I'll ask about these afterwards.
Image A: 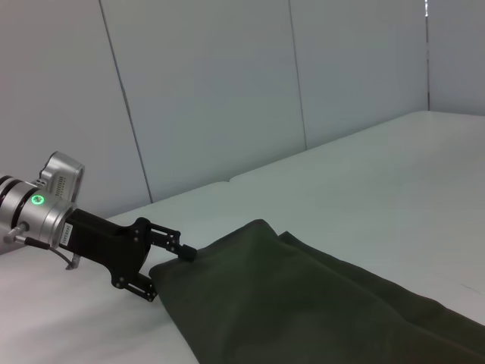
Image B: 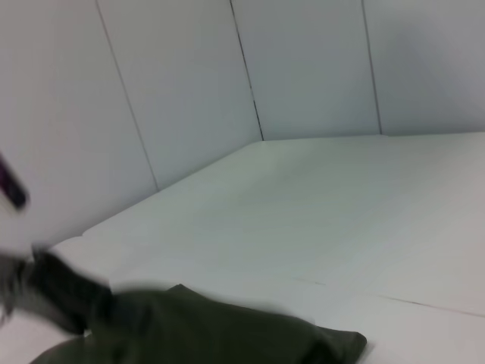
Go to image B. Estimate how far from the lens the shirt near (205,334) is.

About 458 millimetres

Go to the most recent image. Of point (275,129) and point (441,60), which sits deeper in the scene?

Point (275,129)

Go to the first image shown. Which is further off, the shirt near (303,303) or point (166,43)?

Point (166,43)

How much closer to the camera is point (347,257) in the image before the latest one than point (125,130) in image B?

452 millimetres

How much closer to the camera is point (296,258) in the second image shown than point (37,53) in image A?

166 millimetres

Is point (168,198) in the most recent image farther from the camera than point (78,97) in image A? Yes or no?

Yes

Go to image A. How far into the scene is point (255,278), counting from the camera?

About 555 millimetres

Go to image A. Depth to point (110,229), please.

About 523 millimetres

